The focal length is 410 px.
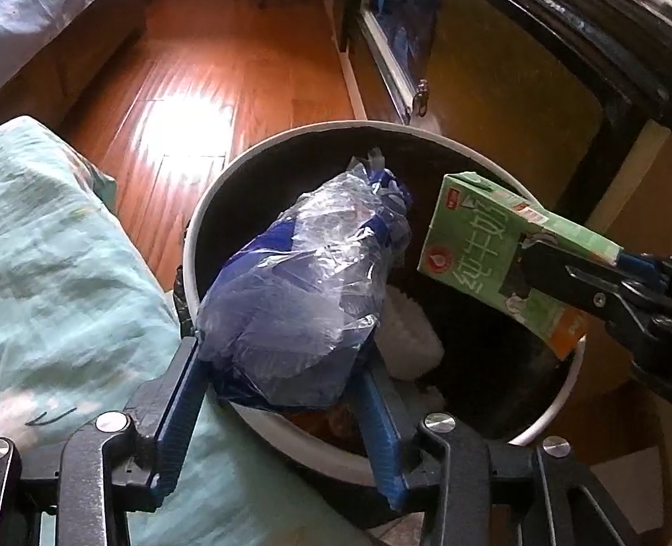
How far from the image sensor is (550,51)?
255mm

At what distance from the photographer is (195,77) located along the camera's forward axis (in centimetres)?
122.7

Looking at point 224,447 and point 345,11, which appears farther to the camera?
point 345,11

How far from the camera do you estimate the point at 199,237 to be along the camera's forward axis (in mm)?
171

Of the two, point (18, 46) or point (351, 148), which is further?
point (18, 46)

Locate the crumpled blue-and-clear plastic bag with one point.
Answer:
[305,292]

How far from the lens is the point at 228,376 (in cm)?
10.0

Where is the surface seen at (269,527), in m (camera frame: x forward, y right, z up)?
(0.137, -0.022, -0.100)

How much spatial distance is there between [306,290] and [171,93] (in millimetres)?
1304

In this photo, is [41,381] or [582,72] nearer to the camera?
[41,381]

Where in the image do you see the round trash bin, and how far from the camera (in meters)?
(219,206), 0.192 meters

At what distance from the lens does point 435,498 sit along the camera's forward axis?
0.226ft

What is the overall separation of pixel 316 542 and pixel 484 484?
10.4 centimetres

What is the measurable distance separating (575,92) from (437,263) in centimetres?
19.1

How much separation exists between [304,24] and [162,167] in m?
1.12

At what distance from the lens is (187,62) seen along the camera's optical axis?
1284mm

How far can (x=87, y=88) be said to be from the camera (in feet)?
3.67

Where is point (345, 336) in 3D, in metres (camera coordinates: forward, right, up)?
(0.097, 0.002, -0.015)

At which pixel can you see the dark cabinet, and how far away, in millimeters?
[523, 28], 281 millimeters

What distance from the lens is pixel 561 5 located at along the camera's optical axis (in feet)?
0.72

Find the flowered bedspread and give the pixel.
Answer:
[14, 259]
